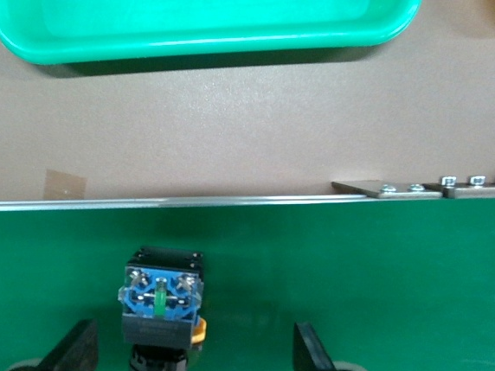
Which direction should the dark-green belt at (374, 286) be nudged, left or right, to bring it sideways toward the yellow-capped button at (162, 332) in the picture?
left
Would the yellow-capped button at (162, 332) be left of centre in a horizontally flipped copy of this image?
no
